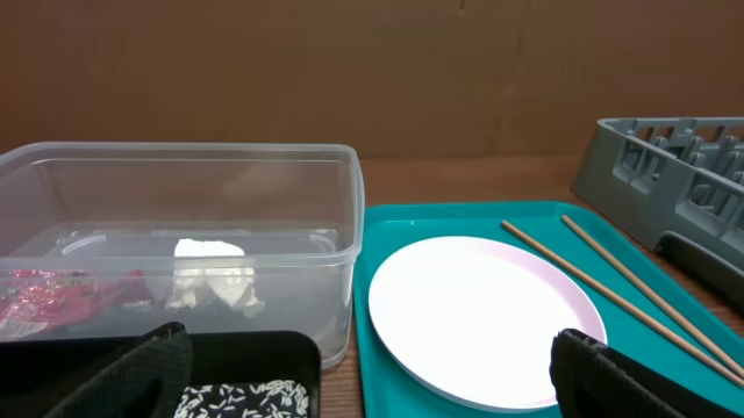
Own-frame vertical end effector shift toward the thin wooden chopstick near (699, 354):
down
fingertip-to-teal tray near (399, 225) distance:
34.7 cm
the thin wooden chopstick near (699, 354) lateral side relative to the gripper:
right
TCP to the thin wooden chopstick near (699, 354) along tool axis:
14.4 cm
